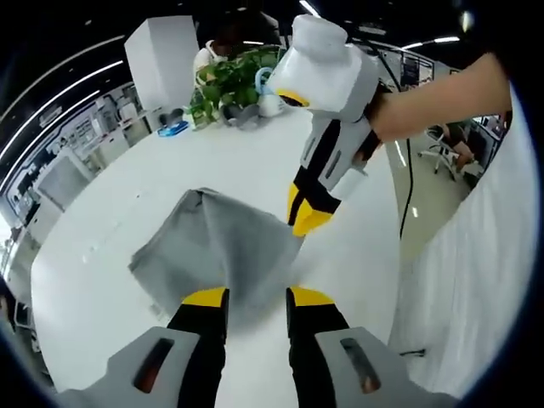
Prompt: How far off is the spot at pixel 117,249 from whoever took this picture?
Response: About 28.3 cm.

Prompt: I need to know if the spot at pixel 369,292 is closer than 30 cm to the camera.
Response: Yep.

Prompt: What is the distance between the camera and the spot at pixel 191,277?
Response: Somewhere near 20.4 cm.

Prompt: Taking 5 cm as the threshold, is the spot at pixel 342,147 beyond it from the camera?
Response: Yep.

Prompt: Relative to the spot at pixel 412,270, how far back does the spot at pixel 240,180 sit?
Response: The spot at pixel 240,180 is 19.7 cm farther back.

